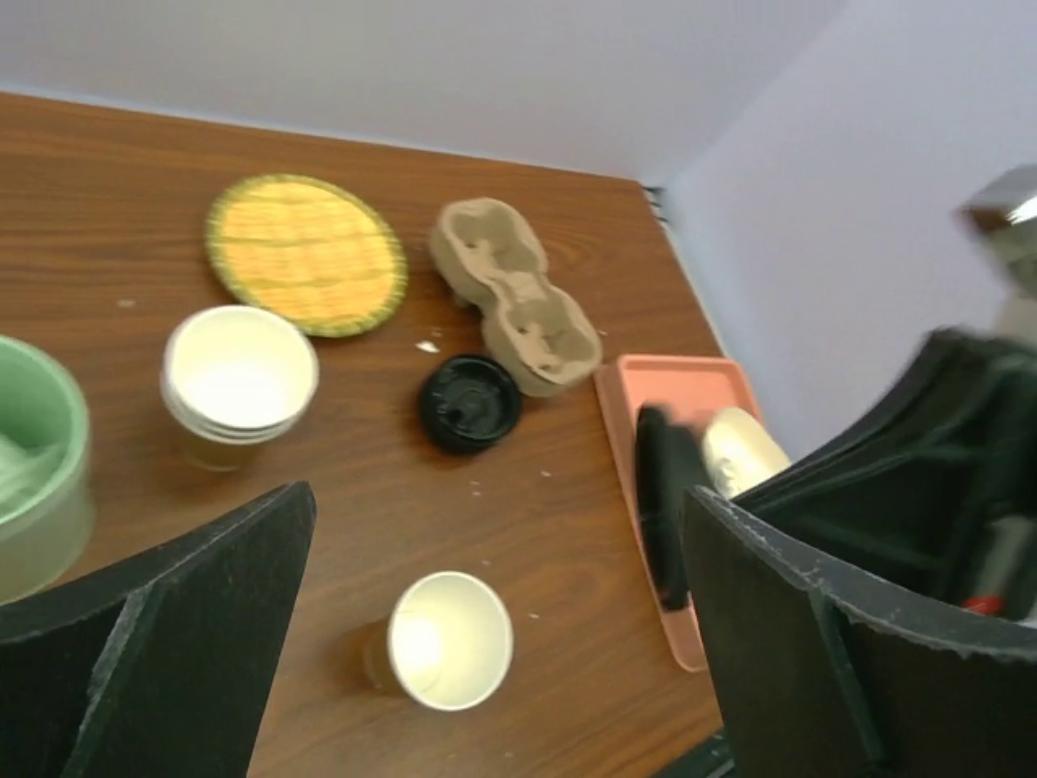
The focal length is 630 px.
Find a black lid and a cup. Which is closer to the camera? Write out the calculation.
Black lid: at (470, 401), depth ≈ 58.7 cm
Cup: at (238, 365), depth ≈ 40.2 cm
Depths: 40.2 < 58.7
Closer: cup
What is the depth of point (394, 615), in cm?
40.6
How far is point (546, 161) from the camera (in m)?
0.860
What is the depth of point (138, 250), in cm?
52.0
